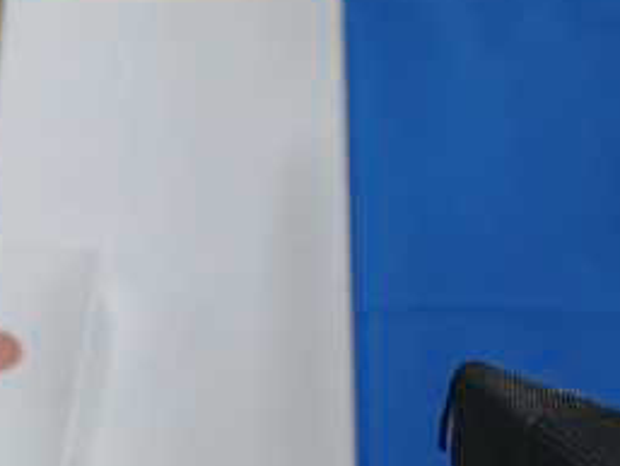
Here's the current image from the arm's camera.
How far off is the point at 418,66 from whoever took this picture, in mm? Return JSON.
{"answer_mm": 622}
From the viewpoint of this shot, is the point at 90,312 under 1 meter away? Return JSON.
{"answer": true}
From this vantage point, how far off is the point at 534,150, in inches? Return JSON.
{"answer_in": 23.0}
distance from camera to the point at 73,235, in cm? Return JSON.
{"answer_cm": 52.5}
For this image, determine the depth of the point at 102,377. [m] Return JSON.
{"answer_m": 0.471}
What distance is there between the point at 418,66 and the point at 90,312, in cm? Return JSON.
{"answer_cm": 20.7}
